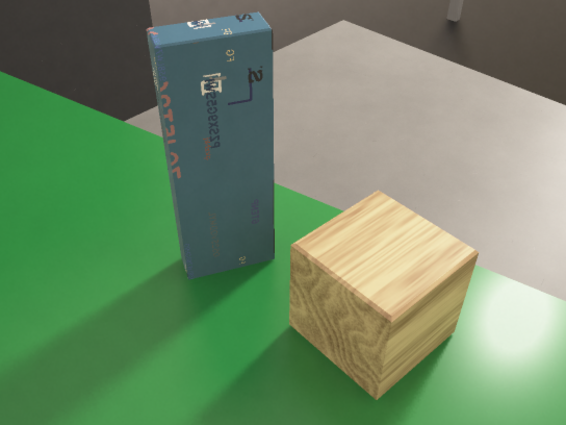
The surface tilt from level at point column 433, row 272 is 0°.
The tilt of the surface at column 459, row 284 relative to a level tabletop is 90°.
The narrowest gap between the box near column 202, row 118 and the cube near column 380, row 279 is 4 cm.
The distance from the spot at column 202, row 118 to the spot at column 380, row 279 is 10 cm.
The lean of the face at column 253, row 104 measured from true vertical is 0°.
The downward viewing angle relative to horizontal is 41°.
